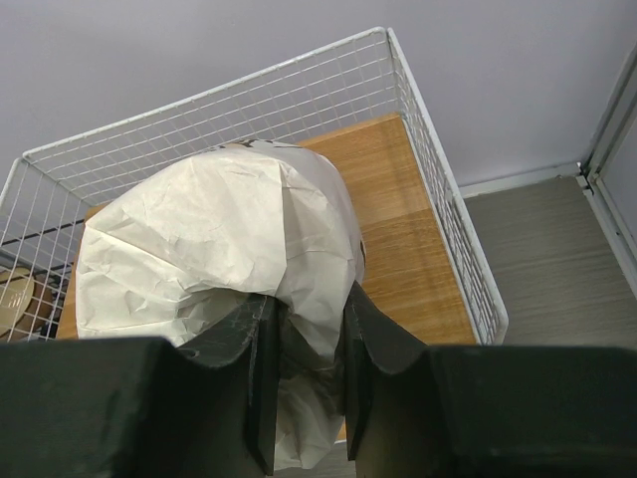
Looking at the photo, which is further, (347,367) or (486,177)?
(486,177)

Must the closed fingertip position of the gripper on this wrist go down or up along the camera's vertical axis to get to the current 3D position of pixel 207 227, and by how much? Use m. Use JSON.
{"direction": "up", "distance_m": 0.021}

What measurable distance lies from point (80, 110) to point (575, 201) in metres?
0.778

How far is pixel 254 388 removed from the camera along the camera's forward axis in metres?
0.076

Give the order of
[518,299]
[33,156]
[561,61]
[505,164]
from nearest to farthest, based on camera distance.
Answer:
[33,156] → [561,61] → [518,299] → [505,164]

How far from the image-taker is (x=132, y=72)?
1.609ft

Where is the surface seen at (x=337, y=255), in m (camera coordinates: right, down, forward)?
(0.005, 0.005, 0.115)

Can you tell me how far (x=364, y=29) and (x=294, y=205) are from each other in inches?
16.85

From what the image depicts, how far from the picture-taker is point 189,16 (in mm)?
433

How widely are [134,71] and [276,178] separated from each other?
0.484 m

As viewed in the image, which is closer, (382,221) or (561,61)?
(382,221)

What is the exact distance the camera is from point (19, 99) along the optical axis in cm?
51.5

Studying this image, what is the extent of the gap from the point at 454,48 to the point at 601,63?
0.211m

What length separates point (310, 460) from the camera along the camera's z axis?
127mm

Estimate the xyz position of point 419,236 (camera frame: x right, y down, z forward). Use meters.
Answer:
(0.062, -0.001, 0.242)

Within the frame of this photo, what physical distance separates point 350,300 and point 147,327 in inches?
2.59

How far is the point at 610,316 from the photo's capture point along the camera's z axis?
55.4 centimetres

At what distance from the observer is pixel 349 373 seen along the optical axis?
4.20 inches

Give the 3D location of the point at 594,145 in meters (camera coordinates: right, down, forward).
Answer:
(0.459, -0.154, 0.644)

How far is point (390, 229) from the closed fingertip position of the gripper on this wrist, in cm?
11.4

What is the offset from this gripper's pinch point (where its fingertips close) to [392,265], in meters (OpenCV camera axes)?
(0.047, -0.002, 0.089)

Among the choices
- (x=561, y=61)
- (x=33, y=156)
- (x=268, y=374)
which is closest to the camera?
(x=268, y=374)

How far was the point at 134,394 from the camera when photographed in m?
0.034

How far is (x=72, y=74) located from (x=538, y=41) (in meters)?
0.591

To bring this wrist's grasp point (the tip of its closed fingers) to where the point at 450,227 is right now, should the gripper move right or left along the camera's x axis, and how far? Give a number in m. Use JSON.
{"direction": "right", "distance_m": 0.072}

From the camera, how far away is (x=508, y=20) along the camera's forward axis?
0.459 meters

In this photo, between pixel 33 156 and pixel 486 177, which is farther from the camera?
pixel 486 177
